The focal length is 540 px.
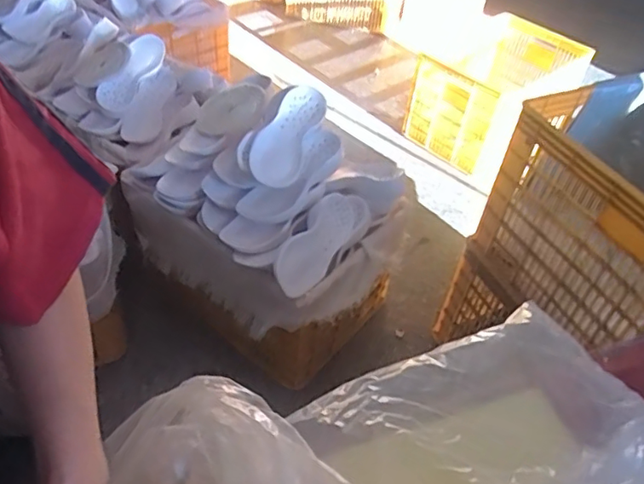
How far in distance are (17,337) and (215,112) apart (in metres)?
1.055

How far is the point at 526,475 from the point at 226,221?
92.8cm

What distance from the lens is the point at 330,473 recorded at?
1.401ft

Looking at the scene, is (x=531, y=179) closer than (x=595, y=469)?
No

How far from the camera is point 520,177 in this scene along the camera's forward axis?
116.3 centimetres

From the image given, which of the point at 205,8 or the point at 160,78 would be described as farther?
the point at 205,8

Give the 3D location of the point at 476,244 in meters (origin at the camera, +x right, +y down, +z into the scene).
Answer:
(0.380, 0.007, 1.328)

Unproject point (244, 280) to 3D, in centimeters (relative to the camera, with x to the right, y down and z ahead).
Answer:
(-17.6, 8.9, 123.6)

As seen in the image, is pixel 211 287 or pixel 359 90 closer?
pixel 211 287

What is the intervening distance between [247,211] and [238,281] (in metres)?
0.170

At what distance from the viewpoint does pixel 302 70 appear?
273.9 centimetres

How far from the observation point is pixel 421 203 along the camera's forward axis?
2092 millimetres

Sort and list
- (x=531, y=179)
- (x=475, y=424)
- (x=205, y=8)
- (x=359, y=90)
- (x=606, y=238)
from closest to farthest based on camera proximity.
1. (x=475, y=424)
2. (x=606, y=238)
3. (x=531, y=179)
4. (x=205, y=8)
5. (x=359, y=90)

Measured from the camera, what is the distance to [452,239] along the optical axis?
1.962m

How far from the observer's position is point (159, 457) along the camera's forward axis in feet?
1.411

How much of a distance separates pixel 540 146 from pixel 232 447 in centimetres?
90.7

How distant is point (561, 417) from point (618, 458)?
59mm

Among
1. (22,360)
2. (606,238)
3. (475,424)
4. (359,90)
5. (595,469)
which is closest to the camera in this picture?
(22,360)

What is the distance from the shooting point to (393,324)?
1665mm

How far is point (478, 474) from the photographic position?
433mm

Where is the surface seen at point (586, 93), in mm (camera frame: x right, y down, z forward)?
(561, -315, 1146)

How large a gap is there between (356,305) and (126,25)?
1.529 m

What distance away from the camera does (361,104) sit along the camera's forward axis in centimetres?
253.5
